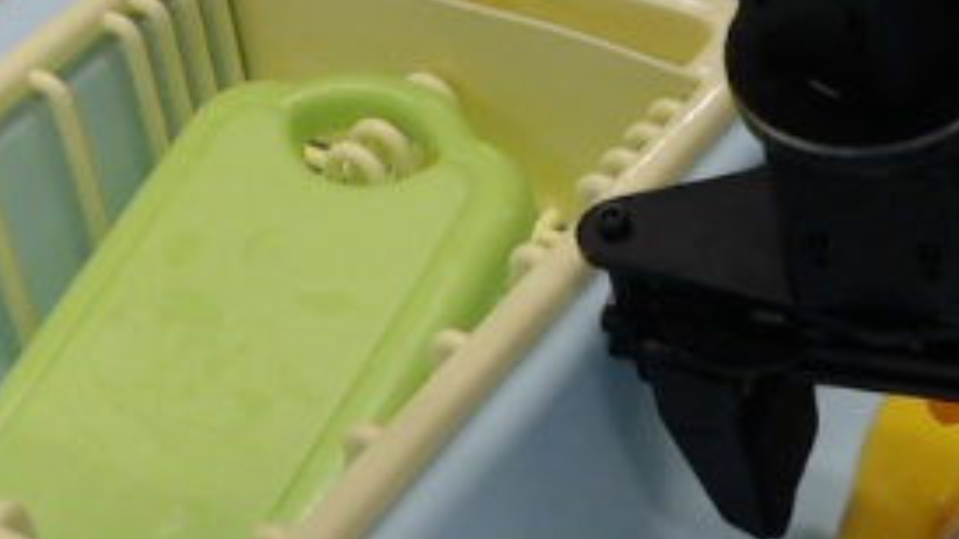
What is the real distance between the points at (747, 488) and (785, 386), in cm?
2.0
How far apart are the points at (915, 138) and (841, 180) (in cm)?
2.1
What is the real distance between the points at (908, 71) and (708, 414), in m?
0.090
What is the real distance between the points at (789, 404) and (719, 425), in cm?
2.9
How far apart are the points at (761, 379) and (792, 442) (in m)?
0.028
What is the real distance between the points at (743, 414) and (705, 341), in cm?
1.6
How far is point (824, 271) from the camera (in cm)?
30.4
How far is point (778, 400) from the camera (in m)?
0.360
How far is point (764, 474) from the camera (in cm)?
35.8
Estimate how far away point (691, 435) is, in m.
0.347
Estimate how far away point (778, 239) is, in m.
0.322
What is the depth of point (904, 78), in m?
0.262
